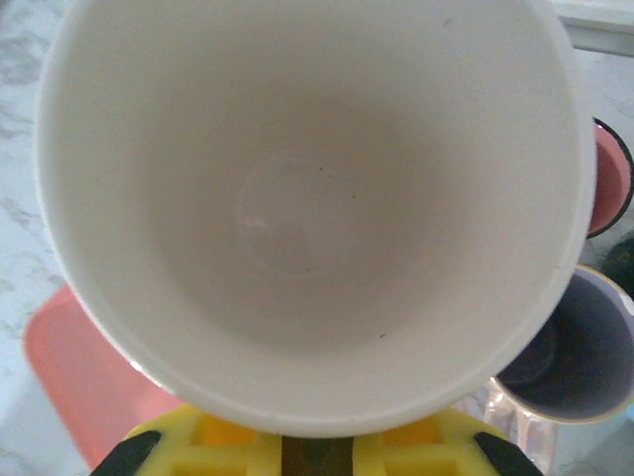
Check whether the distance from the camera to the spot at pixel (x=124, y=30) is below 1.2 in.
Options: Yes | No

No

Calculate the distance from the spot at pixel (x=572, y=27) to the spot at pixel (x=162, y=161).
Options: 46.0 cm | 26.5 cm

46.0 cm

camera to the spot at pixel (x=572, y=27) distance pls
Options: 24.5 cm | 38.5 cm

38.5 cm

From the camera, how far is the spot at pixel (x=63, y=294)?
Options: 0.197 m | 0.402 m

0.402 m

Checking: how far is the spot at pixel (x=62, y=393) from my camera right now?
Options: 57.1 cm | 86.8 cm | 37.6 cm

37.6 cm

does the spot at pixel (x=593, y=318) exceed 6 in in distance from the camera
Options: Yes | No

Yes

